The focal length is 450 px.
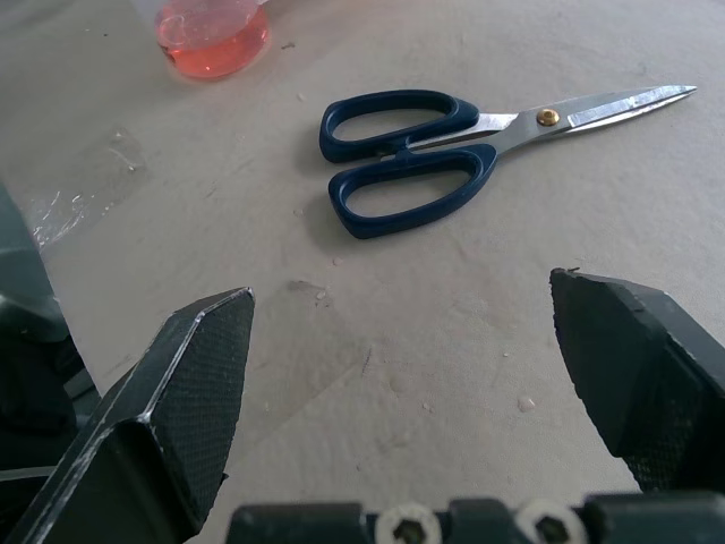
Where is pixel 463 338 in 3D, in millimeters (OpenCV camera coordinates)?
(40, 25, 163)

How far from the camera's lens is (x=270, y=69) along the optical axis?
25.6 cm

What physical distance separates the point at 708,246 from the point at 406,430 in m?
0.130

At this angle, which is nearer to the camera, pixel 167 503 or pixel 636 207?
pixel 167 503

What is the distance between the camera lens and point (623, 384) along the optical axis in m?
0.072

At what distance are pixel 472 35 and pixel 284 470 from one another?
23.3 cm

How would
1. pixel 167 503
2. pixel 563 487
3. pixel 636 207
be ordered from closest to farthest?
pixel 167 503, pixel 563 487, pixel 636 207

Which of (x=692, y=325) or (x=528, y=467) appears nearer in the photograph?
(x=692, y=325)

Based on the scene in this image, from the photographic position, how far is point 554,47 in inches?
8.98

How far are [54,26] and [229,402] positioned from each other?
1.186 feet

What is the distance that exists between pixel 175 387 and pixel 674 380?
0.072 m

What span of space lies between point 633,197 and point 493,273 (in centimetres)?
6.7

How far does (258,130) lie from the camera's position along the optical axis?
0.766 ft

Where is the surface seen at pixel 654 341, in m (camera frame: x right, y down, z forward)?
(0.045, 0.011, 0.066)

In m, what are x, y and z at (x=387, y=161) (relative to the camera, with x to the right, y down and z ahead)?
(0.015, -0.049, 0.201)

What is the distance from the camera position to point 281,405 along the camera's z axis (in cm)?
16.2

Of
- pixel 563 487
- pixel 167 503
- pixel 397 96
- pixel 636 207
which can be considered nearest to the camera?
pixel 167 503

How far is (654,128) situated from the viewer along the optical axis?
0.195 metres

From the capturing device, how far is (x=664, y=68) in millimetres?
211

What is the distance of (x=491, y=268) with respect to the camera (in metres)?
0.174

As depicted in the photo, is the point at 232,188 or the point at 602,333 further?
the point at 232,188

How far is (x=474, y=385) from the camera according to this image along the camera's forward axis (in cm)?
15.4

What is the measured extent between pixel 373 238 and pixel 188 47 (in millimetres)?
154
